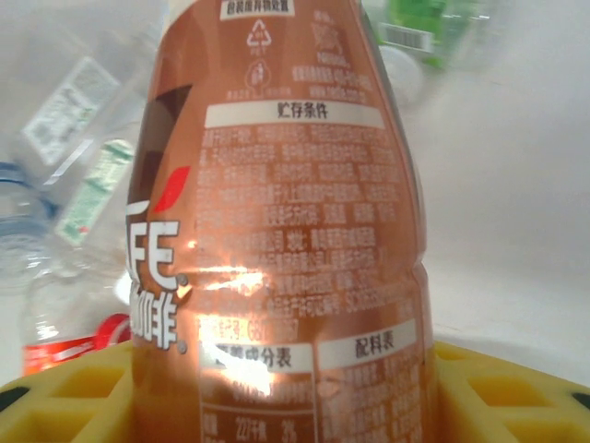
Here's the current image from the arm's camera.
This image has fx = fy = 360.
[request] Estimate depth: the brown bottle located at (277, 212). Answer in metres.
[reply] around 0.045 metres
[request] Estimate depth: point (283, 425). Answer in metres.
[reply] around 0.043 metres
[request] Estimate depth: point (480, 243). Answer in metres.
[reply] around 0.208 metres
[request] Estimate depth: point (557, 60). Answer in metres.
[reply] around 0.222 metres
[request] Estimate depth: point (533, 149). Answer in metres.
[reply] around 0.212 metres
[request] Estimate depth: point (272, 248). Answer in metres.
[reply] around 0.044 metres
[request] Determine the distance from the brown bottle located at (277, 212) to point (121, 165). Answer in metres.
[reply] around 0.231 metres
